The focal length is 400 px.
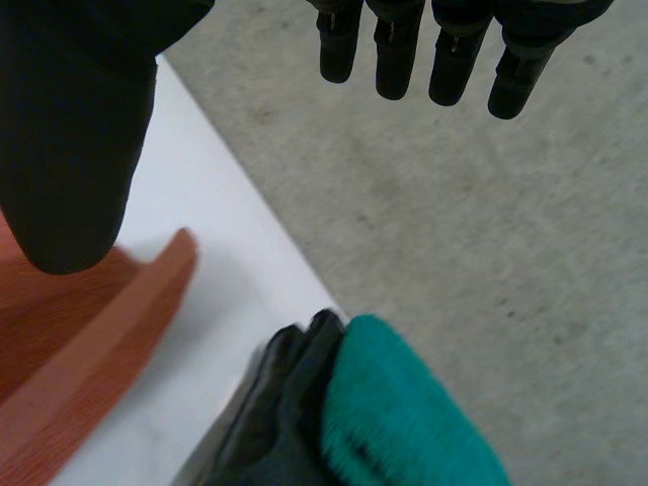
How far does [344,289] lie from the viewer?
607mm

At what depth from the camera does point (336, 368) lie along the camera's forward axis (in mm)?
233

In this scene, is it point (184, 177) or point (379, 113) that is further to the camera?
point (379, 113)

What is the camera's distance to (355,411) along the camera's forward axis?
173mm

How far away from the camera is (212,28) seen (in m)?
0.553

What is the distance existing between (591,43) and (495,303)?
345 mm

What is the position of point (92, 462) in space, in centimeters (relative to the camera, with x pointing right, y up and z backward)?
(-11.4, -11.2, -19.8)

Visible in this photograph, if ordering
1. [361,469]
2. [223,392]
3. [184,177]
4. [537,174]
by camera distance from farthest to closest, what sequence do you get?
[537,174], [184,177], [223,392], [361,469]

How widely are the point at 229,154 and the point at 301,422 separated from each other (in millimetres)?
458

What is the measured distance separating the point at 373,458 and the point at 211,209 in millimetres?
333

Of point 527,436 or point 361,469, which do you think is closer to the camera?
point 361,469

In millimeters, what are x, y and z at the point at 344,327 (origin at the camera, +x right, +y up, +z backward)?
(20, -71, -322)

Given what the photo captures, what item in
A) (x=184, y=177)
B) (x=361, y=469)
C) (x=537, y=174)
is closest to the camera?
(x=361, y=469)

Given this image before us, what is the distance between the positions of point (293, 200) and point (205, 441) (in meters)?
0.382

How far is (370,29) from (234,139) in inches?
9.38

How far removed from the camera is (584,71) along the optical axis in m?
0.475

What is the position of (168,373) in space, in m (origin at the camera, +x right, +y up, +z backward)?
(-0.102, -0.090, -0.267)

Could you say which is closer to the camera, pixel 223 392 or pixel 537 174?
pixel 223 392

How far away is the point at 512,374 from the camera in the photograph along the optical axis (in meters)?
0.583

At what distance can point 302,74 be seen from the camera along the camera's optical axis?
543 millimetres

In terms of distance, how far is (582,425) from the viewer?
0.580m

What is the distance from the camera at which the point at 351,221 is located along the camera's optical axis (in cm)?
57.9

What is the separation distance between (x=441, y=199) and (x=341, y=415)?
426mm
